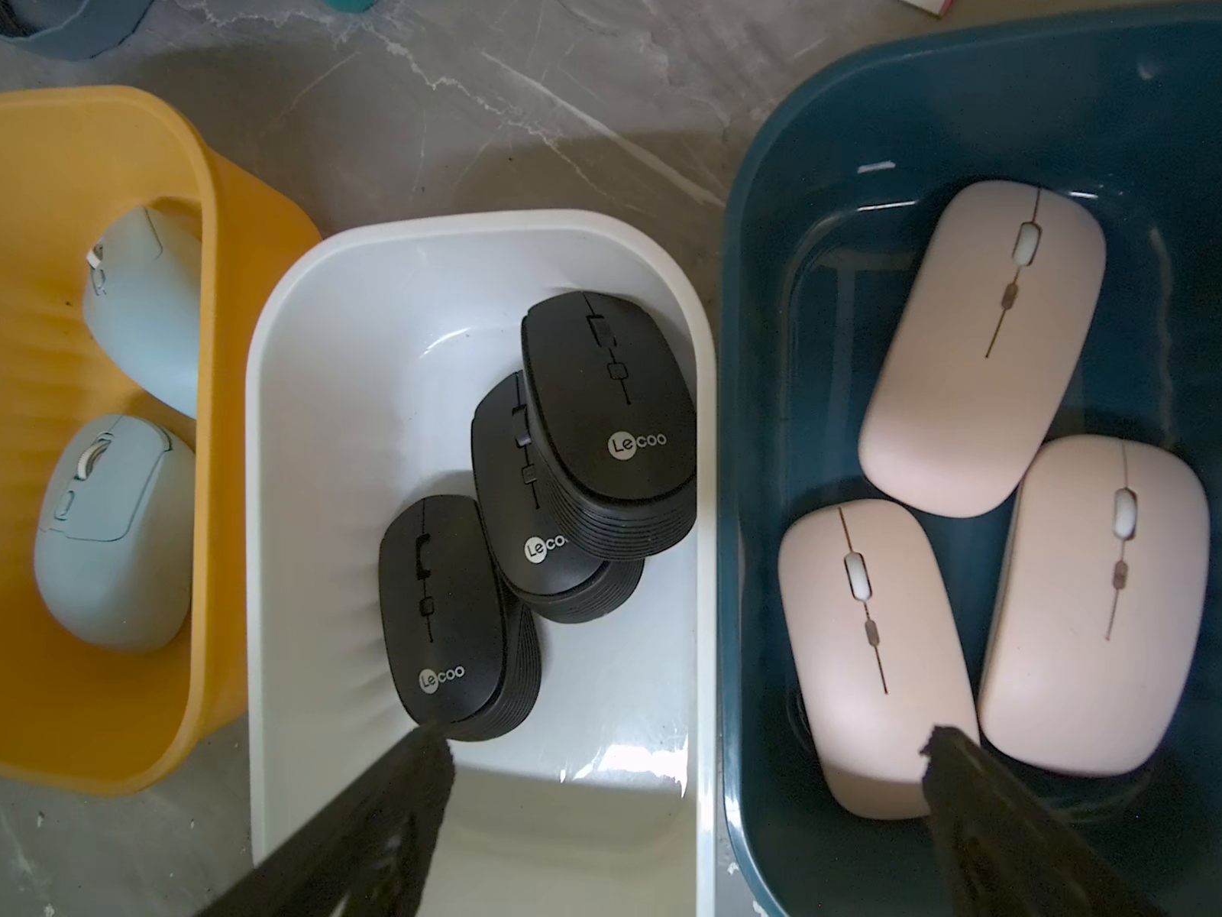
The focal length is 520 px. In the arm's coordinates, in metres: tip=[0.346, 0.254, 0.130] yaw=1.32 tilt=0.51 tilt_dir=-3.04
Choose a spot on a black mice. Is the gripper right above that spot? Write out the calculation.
Black mice: pixel (462, 644)
Spot straight below the gripper: (706, 647)
Offset right in the image: about -0.101 m
Offset up in the image: about -0.017 m
Image right, in the arm's axes = (cos(yaw), sin(yaw)) = (cos(1.32), sin(1.32)) = (0.248, 0.969)
Image up, in the arm's axes = (-sin(yaw), cos(yaw)) = (-0.969, 0.248)
Move = offset right * image right + offset up * image up = -0.101 * (0.248, 0.969) + (-0.017) * (-0.969, 0.248) = (-0.009, -0.102) m
Target = tip + move = (0.346, 0.254) + (-0.009, -0.102) = (0.337, 0.152) m
Distance to move = sqrt((-0.009)^2 + (-0.102)^2) = 0.102 m
Lined up (within 0.02 m)? 0.102 >= 0.02, so no
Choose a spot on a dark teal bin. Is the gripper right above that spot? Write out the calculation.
Dark teal bin: pixel (1205, 119)
Spot straight below the gripper: (706, 647)
Offset right in the image: about 0.139 m
Offset up in the image: about 0.142 m
Image right, in the arm's axes = (cos(yaw), sin(yaw)) = (cos(1.32), sin(1.32)) = (0.248, 0.969)
Image up, in the arm's axes = (-sin(yaw), cos(yaw)) = (-0.969, 0.248)
Move = offset right * image right + offset up * image up = 0.139 * (0.248, 0.969) + 0.142 * (-0.969, 0.248) = (-0.103, 0.170) m
Target = tip + move = (0.346, 0.254) + (-0.103, 0.170) = (0.243, 0.424) m
Distance to move = sqrt((-0.103)^2 + 0.170^2) = 0.199 m
Lined up (within 0.02 m)? 0.199 >= 0.02, so no
